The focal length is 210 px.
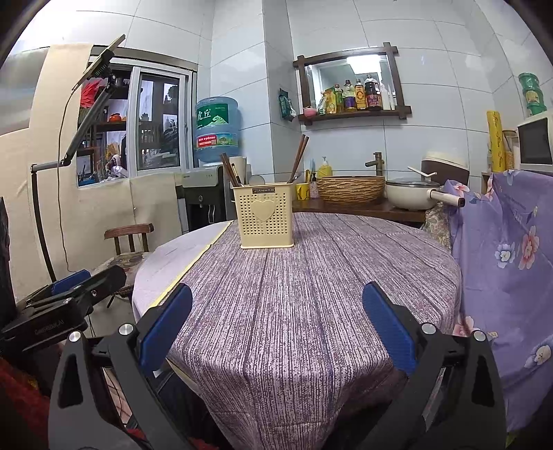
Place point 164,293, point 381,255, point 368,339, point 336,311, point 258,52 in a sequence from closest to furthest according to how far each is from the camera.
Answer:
point 368,339 < point 336,311 < point 164,293 < point 381,255 < point 258,52

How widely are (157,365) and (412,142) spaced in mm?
1446

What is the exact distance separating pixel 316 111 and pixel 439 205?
0.954 meters

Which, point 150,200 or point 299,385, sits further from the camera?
point 150,200

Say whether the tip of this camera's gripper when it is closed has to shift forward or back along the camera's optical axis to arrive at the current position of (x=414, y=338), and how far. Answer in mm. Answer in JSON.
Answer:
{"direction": "back", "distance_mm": 68}

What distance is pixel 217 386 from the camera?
180 mm

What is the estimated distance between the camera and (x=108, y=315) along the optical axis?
663mm

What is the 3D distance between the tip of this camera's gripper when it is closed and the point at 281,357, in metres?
0.118

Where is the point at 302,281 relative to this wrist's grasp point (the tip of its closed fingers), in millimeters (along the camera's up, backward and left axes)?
(-62, -221, -41)

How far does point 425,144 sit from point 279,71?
3.409 ft

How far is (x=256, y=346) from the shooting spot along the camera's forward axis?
8.12 inches

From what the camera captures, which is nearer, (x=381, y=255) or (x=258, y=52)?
(x=381, y=255)

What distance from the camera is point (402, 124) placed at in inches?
41.73

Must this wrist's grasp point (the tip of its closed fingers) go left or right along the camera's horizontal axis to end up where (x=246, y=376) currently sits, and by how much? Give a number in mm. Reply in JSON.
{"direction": "left", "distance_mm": 32}

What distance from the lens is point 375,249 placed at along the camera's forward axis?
0.452 metres

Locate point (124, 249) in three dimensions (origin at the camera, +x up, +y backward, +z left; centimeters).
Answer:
(-12.7, -83.8, 74.7)

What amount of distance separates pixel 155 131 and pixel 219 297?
3.969ft

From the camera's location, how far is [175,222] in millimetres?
1171

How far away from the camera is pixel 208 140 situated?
3.435ft

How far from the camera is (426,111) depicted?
0.945 metres

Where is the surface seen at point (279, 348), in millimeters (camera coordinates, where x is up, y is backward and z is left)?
(-135, -202, -3)

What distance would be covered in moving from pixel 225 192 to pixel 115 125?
823 mm

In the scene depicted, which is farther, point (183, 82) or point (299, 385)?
point (183, 82)

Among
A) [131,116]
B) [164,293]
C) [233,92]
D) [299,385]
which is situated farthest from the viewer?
[233,92]

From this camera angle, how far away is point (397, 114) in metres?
1.018

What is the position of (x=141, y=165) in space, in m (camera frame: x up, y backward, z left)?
(0.325, -0.997, 0.769)

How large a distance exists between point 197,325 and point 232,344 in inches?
2.41
